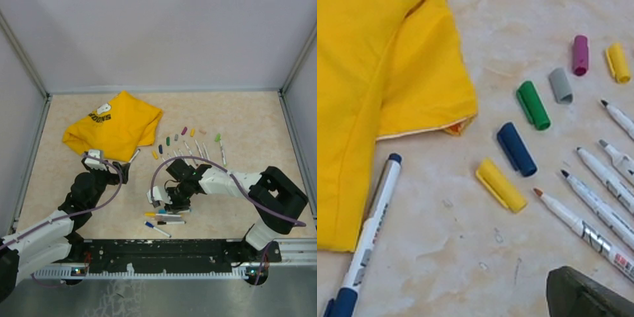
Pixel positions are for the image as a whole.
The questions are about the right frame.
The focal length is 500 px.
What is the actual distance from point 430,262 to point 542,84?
0.20m

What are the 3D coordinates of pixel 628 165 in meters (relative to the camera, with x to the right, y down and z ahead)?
(0.112, 0.006, 0.389)

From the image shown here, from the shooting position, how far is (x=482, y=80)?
0.41 meters

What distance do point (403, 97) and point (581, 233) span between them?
5.94 inches

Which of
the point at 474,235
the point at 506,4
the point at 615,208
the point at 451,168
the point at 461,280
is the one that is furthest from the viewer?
the point at 506,4

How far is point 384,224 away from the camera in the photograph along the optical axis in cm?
29.6

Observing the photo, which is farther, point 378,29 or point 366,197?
point 378,29

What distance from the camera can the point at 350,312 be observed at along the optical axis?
248 mm

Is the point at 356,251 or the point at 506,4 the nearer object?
the point at 356,251

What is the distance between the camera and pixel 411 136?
345 millimetres

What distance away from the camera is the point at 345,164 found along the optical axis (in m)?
0.29

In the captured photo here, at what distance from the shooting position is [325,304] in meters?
0.25

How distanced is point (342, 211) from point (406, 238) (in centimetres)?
4.4

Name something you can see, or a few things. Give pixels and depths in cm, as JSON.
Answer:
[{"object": "blue-capped pen", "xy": [359, 260], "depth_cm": 26.5}]

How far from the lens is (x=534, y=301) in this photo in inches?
11.84

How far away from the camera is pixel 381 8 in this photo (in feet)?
1.16

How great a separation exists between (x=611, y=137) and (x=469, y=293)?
0.19m

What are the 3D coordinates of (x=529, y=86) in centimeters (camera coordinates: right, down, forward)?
(4.0, -5.4, 40.2)
